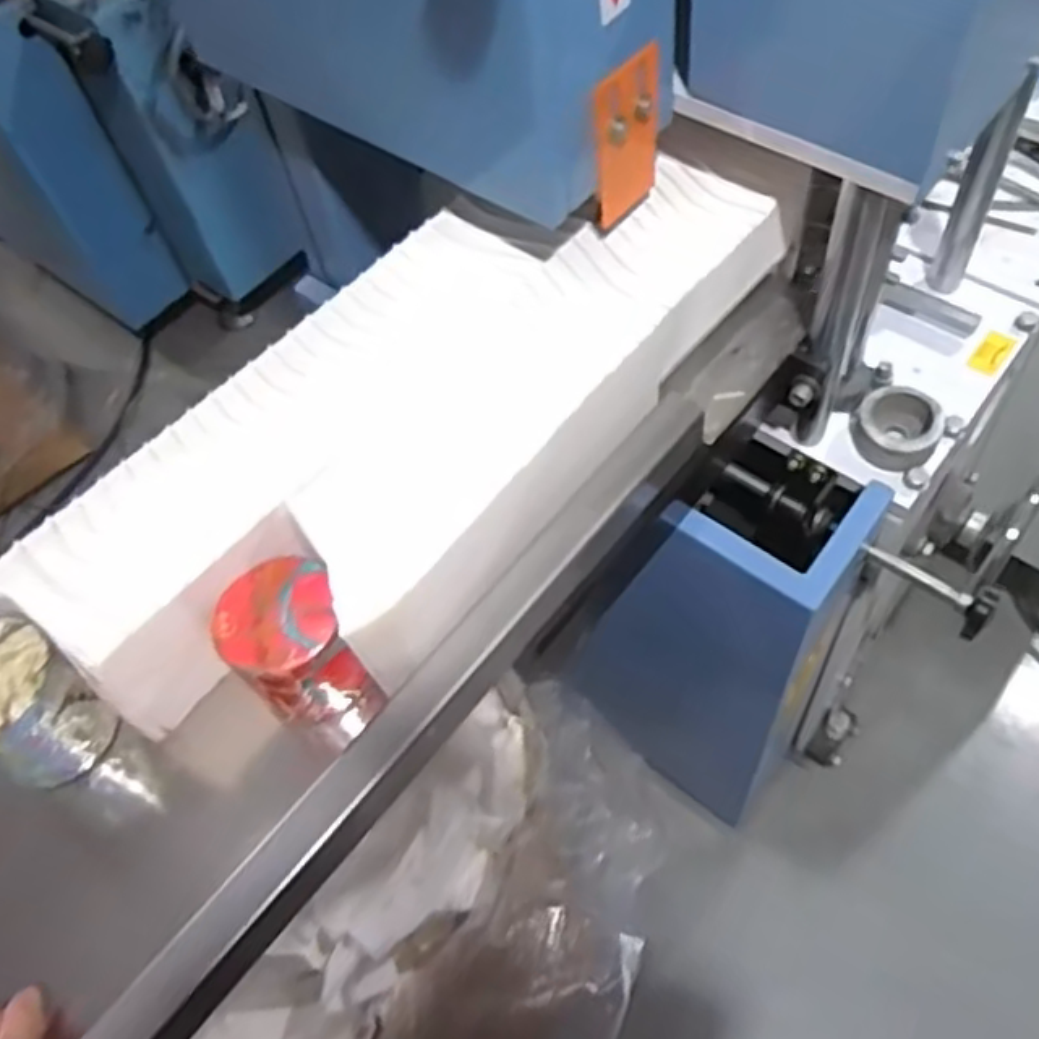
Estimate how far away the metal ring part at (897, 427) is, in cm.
89.3
